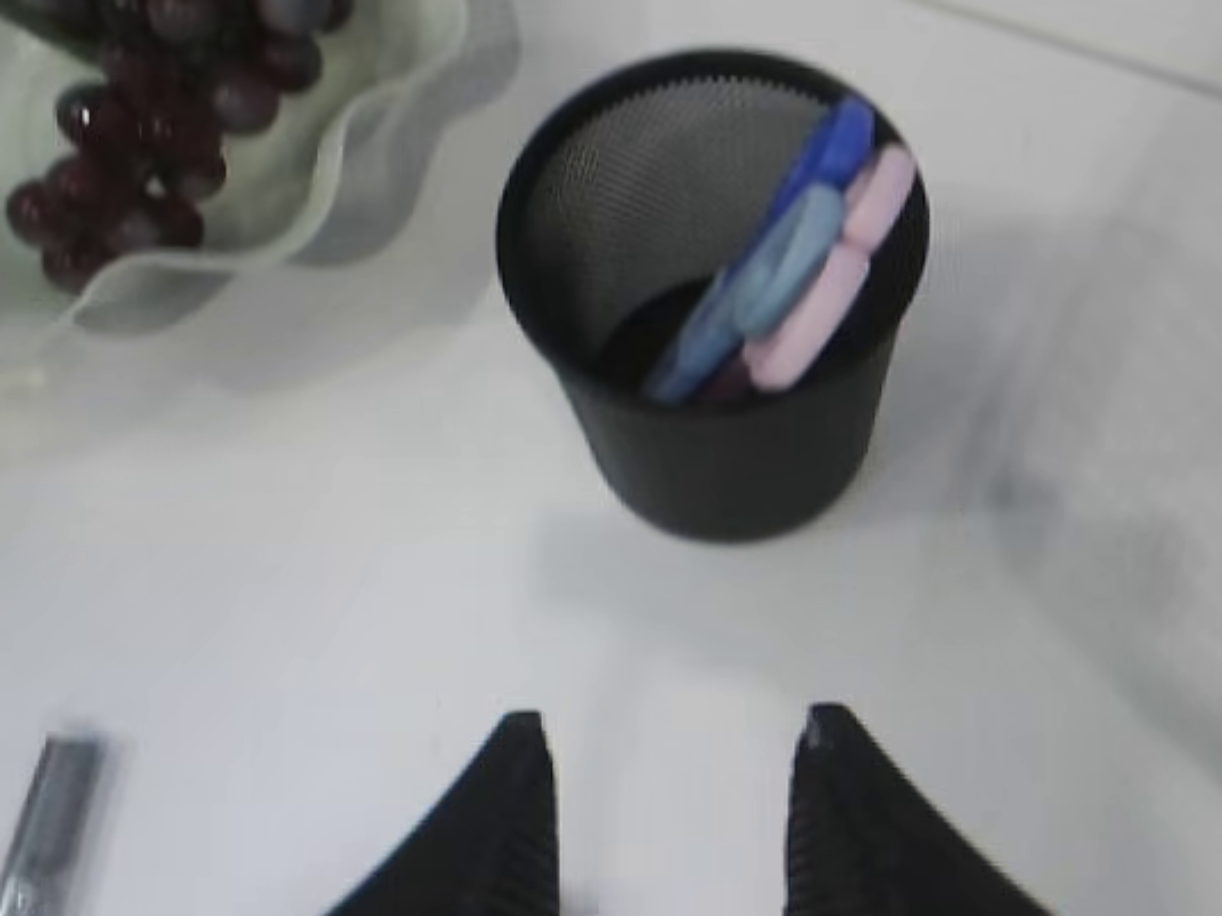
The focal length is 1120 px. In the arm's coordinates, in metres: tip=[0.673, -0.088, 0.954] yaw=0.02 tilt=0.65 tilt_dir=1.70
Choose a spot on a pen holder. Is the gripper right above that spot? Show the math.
Pen holder: at (716, 300)
Where the gripper would land: (710, 748)
Gap right in the image ≈ 0.005 m
Gap up in the image ≈ 0.095 m
Image right, in the arm's axes = (cos(yaw), sin(yaw)) = (cos(0.02), sin(0.02)) = (1.000, 0.020)
Image up, in the arm's axes = (-sin(yaw), cos(yaw)) = (-0.020, 1.000)
Move = gap right × image right + gap up × image up = 0.005 × (1.000, 0.020) + 0.095 × (-0.020, 1.000) = (0.003, 0.095) m
Goal = tip + move = (0.673, -0.088) + (0.003, 0.095) = (0.676, 0.007) m
Length of the move = √(0.003² + 0.095²) = 0.095 m
Lined up (within 0.02 m)? 0.095 ≥ 0.02, so no
